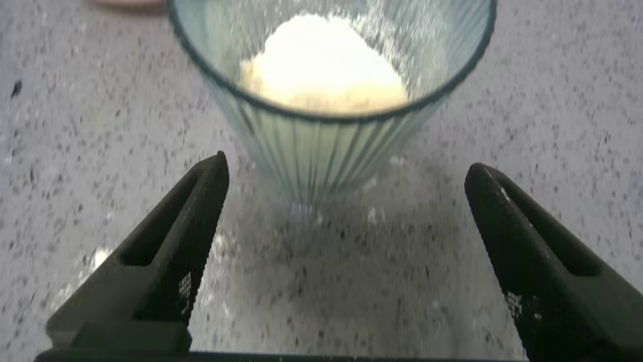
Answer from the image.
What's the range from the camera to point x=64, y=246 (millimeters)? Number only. 163
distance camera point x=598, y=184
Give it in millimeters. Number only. 189
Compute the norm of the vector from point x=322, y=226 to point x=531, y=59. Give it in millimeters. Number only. 177
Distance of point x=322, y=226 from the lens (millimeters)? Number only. 173
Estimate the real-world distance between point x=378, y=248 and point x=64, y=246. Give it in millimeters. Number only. 160
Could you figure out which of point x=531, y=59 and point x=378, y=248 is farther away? point x=531, y=59
